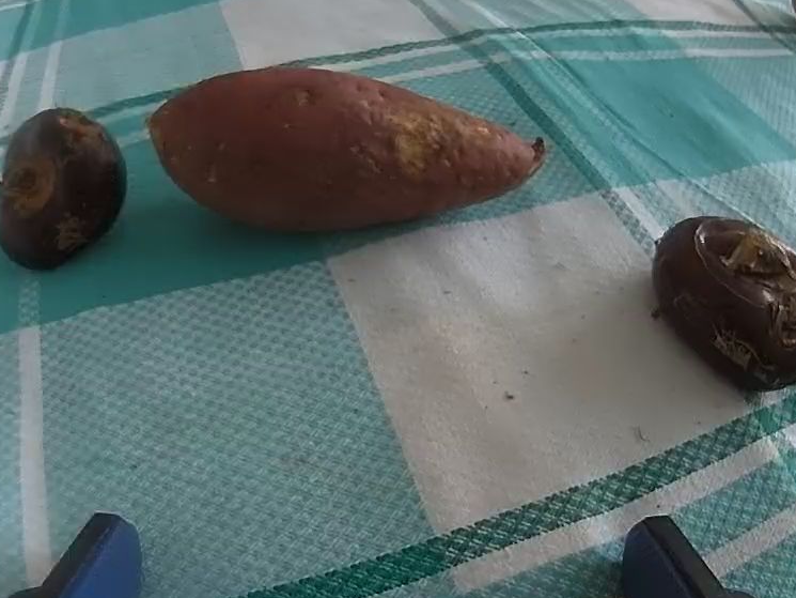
farthest of the dark brown round tuber located at (x=737, y=295) and the dark wrinkly fruit located at (x=61, y=194) = The dark wrinkly fruit.
the sweet potato_width = 0.037 m.
true distance the dark wrinkly fruit located at (x=61, y=194) to the dark brown round tuber located at (x=737, y=295) = 0.159 m.
